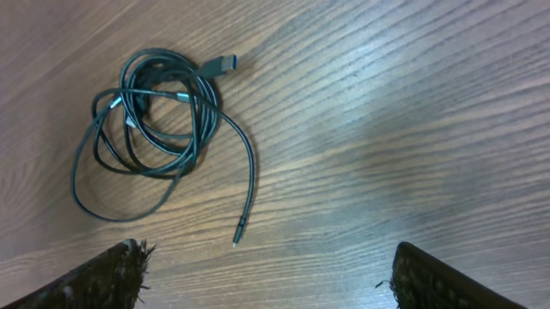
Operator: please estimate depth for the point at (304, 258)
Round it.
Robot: I'd say 27 cm.
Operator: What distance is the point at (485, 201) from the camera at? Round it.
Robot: Maybe 21 cm.
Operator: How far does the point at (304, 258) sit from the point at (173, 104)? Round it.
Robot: About 21 cm.
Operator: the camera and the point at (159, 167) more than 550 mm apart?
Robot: No
